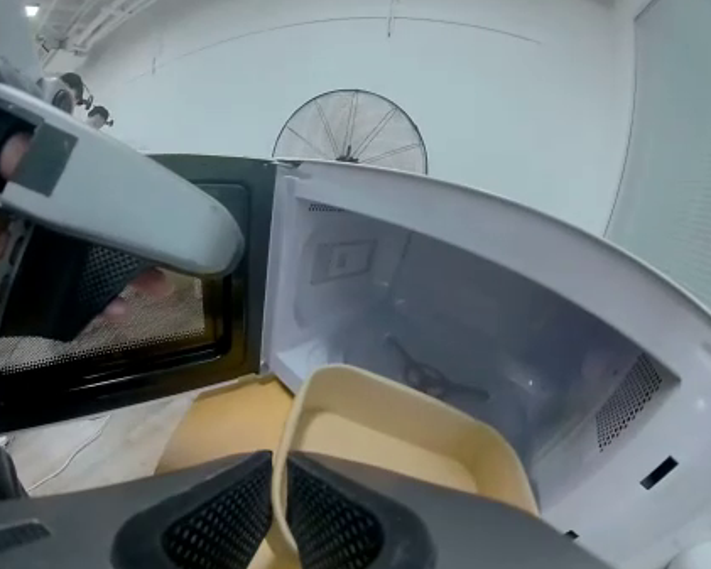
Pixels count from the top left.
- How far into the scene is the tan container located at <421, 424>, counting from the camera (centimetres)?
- 15.9 cm from the camera.
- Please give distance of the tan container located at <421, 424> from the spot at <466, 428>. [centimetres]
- Close to 3.4 cm.
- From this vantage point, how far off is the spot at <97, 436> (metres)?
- Roughly 0.598 m from the viewpoint.
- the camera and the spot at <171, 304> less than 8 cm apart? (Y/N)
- N
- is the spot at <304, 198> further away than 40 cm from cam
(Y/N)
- N
